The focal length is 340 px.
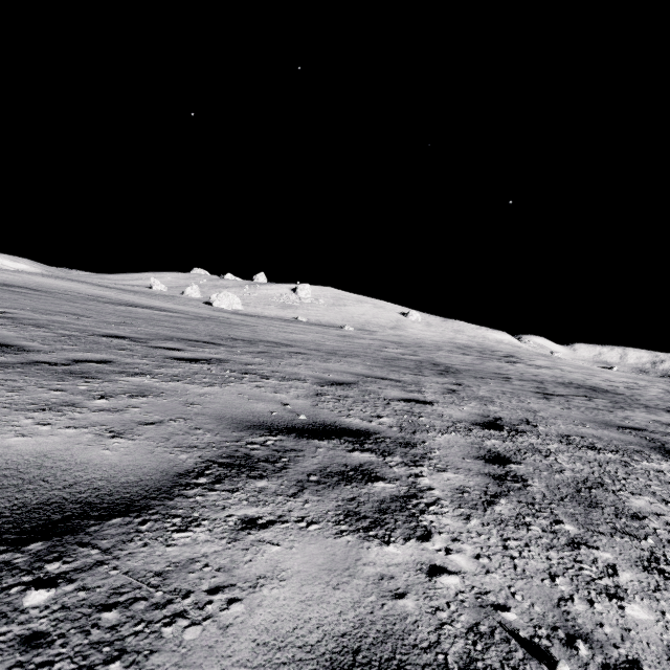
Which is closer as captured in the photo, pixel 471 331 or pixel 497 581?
pixel 497 581

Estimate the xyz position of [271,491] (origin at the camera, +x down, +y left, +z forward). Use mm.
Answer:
(730, 295, 1562)

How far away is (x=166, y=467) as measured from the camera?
64.0 inches

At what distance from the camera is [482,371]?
15219 millimetres

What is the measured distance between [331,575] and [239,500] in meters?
0.53

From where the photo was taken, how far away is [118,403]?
95.9 inches

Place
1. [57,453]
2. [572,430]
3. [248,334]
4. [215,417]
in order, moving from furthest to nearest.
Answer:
[248,334] > [572,430] > [215,417] > [57,453]

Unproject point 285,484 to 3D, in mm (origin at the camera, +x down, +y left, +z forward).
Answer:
(736, 245, 1653)

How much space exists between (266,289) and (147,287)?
73.4 ft

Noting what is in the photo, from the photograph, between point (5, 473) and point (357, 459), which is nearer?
point (5, 473)

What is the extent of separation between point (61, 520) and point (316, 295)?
72.4 m

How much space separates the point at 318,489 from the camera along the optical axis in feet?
5.43

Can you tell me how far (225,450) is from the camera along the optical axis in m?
1.93

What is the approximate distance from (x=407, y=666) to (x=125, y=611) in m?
0.72

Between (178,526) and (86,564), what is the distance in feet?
0.93

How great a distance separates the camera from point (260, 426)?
246 cm

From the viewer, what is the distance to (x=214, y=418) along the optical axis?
2.47 m

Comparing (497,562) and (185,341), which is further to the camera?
(185,341)

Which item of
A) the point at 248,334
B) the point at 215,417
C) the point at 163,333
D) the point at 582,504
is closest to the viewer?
the point at 582,504

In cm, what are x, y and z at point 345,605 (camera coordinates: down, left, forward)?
(79, -3, 98)

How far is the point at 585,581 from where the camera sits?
4.18 ft

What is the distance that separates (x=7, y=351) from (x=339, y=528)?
4.09 m

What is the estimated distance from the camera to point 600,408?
7820mm
